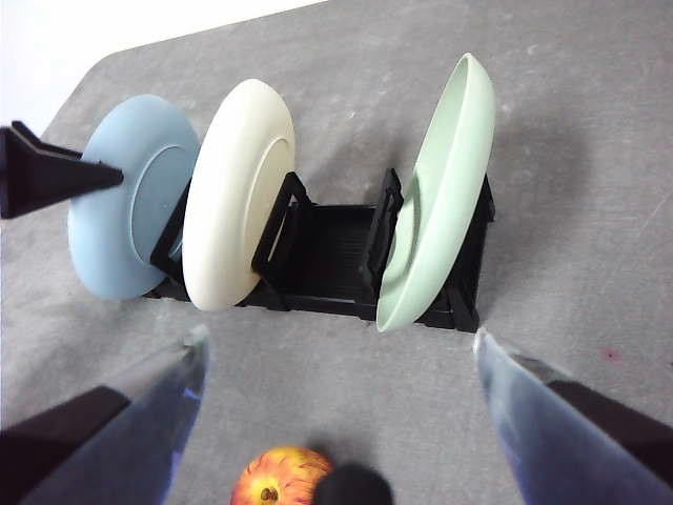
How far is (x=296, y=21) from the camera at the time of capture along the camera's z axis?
74.0cm

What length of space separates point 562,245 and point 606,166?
0.085 metres

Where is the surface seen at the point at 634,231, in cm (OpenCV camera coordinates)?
(22.3, -1.5, 36.6)

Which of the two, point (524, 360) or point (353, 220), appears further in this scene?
point (353, 220)

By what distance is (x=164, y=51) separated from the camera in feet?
2.854

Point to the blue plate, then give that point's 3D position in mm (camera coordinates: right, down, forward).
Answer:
(126, 209), at (-184, -35, 402)

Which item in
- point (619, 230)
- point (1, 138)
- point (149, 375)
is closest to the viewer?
point (149, 375)

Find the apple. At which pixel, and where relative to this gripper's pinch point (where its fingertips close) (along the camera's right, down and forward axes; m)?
[279,480], offset (-0.042, 0.121, 0.171)

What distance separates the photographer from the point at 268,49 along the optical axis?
2.380ft

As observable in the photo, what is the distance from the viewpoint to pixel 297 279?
0.464m

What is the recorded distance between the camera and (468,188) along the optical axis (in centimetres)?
25.4

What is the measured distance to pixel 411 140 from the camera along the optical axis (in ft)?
1.682

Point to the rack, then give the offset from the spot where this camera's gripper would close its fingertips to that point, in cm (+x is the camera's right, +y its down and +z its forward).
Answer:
(338,254), offset (-0.7, -2.3, 33.2)

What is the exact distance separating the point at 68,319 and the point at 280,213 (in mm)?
326

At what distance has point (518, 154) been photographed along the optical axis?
0.446m

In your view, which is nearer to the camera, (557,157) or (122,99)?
(557,157)

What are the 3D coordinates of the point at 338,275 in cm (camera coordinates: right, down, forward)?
(-0.7, 2.3, 45.1)

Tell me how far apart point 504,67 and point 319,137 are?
220 mm

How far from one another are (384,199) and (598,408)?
1.026 feet

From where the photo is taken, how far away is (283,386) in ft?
1.358
